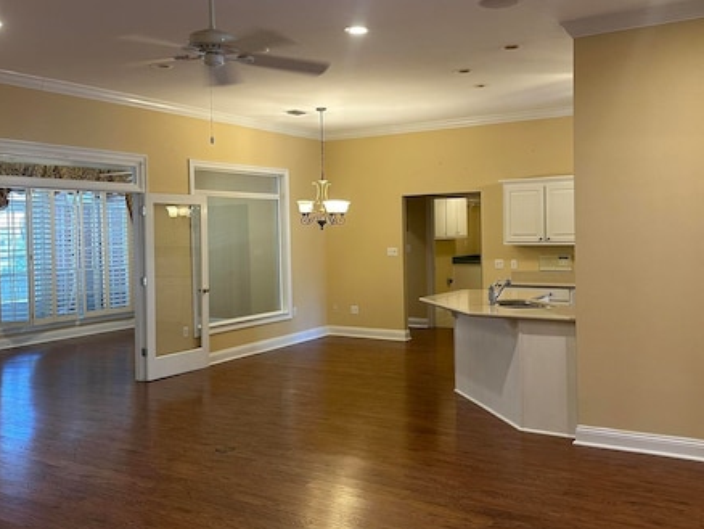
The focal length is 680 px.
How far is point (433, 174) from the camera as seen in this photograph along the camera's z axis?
9.22 metres

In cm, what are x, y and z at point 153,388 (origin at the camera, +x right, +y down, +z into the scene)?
(-201, 125, 695)

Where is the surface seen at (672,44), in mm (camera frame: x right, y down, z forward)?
(2104, -1447, 4480)

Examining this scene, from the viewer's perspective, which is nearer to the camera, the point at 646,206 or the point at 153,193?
the point at 646,206

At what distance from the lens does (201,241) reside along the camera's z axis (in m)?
7.88

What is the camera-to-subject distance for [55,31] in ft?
15.4

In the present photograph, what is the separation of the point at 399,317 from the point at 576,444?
481 centimetres

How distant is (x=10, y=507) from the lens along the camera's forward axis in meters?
3.96

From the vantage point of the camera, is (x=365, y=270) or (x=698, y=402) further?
(x=365, y=270)

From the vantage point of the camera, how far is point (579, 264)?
4.87m

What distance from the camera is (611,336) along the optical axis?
476 cm

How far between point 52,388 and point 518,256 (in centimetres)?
558

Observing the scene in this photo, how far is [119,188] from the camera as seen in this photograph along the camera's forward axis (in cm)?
701

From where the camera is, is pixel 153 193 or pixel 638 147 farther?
pixel 153 193

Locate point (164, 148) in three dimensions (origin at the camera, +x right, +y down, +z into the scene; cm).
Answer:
(-206, -127, 746)

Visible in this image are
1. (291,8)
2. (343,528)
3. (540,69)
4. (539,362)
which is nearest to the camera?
(343,528)

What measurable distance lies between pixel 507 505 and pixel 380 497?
71cm

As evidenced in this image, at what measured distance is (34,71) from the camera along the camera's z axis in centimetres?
586

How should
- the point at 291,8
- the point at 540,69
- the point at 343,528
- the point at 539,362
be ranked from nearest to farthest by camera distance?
the point at 343,528 → the point at 291,8 → the point at 539,362 → the point at 540,69

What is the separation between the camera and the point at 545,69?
246 inches

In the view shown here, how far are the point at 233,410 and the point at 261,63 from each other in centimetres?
311

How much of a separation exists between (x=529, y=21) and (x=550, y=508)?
10.4ft

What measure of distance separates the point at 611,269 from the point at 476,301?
1758 millimetres
